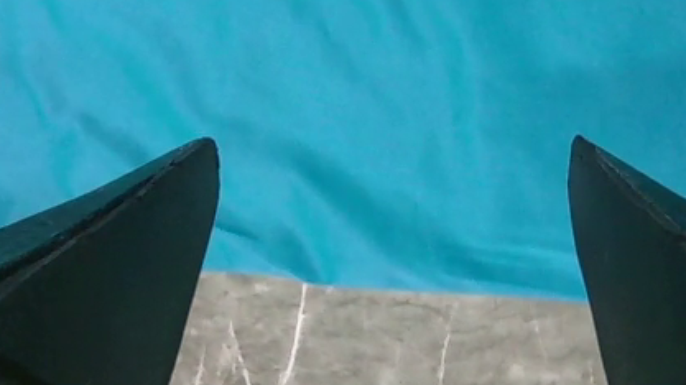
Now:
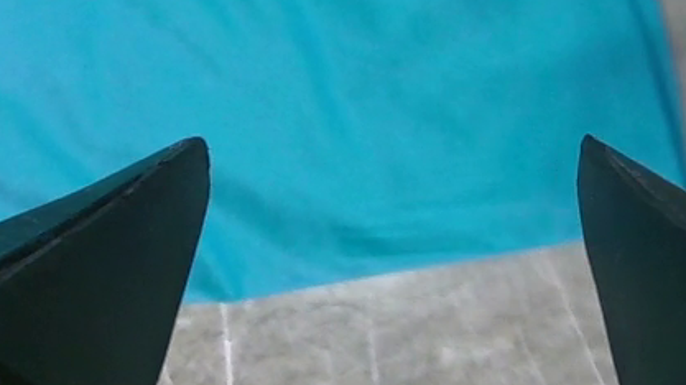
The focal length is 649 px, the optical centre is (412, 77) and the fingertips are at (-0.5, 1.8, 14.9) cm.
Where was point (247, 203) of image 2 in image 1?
[359, 205]
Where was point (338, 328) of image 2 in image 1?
[415, 326]
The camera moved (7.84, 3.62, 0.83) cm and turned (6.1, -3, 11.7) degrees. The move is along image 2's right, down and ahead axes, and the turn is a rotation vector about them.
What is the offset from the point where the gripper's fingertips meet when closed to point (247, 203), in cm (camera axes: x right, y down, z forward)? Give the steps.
Same point in image 1: (359, 205)
Lens distortion: small
Corrected for the turn = (359, 205) rotated by (-6.1, 3, -11.7) degrees = (427, 283)
Parallax in x = 427 - 247 = 180 px
Pixels from centre = 427 - 412 = 15 px
Depth = (focal length * move right - pixels from centre * move ahead) / parallax = (649 * 7.84 - 15 * 0.83) / 180 = (5088.16 - 12.45) / 180 = 5075.71 / 180 = 28.2 cm
Right of the camera = (x - centre x) * depth / focal length = (247 - 412) * 28.2 / 649 = -7.2 cm
Down from the camera = (y - centre y) * depth / focal length = (203 - 77) * 28.2 / 649 = 5.5 cm
From the fingertips = (right, down, depth) - fingertips = (-7.2, 5.5, 28.2) - (-0.5, 1.8, 14.9) = (-6.7, 3.7, 13.3) cm
Between the fingers? no
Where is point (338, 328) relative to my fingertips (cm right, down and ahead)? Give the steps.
Same point in image 1: (415, 326)
Lens distortion: small
Corrected for the turn = (415, 326) rotated by (-6.1, 3, -11.7) degrees = (510, 400)
Parallax in x = 510 - 338 = 172 px
Pixels from centre = 510 - 412 = 98 px
Depth = (focal length * move right - pixels from centre * move ahead) / parallax = (649 * 7.84 - 98 * 0.83) / 172 = (5088.16 - 81.34) / 172 = 5006.82 / 172 = 29.1 cm
Right of the camera = (x - centre x) * depth / focal length = (338 - 412) * 29.1 / 649 = -3.3 cm
Down from the camera = (y - centre y) * depth / focal length = (328 - 77) * 29.1 / 649 = 11.3 cm
From the fingertips = (right, down, depth) - fingertips = (-3.3, 11.3, 29.1) - (-0.5, 1.8, 14.9) = (-2.8, 9.5, 14.2) cm
Between the fingers? no
